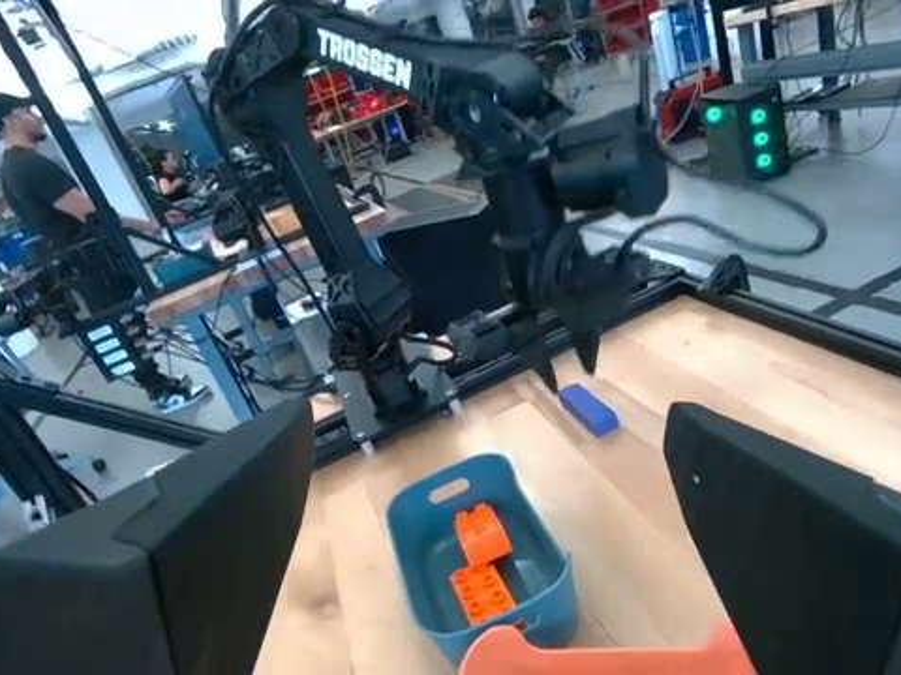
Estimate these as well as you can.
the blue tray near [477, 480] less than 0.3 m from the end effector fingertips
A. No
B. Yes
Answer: A. No
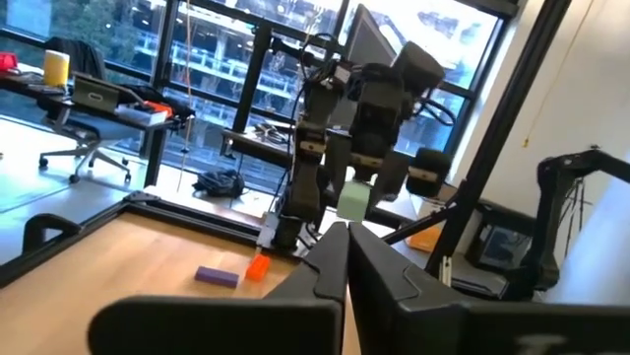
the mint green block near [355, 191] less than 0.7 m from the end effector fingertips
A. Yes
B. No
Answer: A. Yes
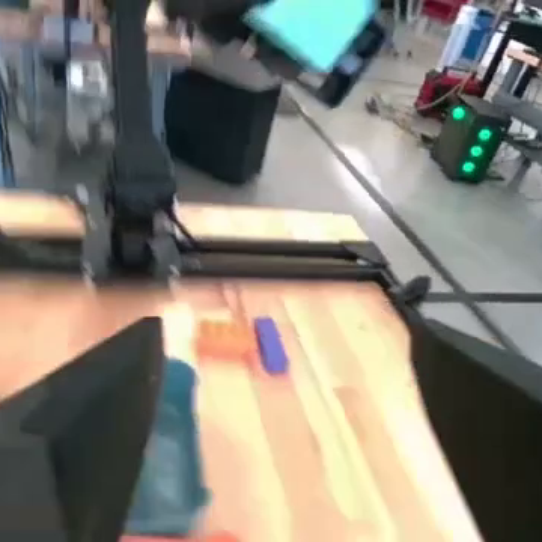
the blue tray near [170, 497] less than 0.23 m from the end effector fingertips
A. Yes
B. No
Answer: B. No
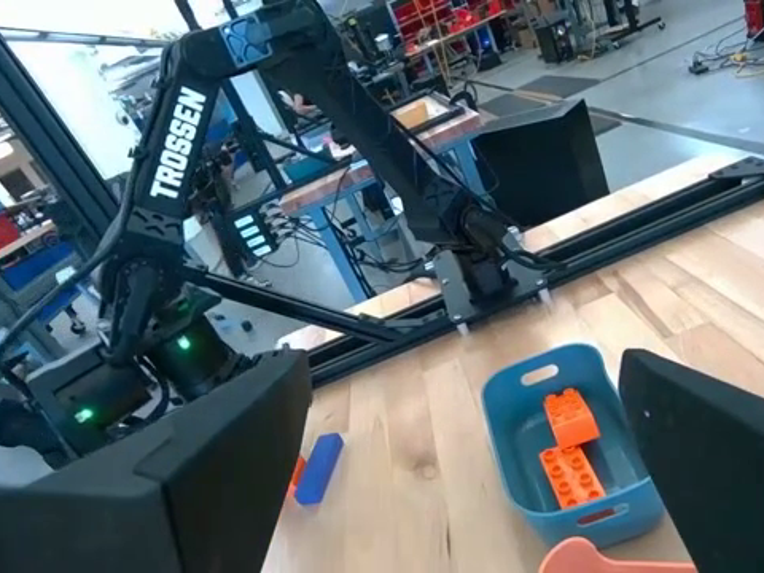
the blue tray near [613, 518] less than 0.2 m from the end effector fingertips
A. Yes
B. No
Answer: B. No
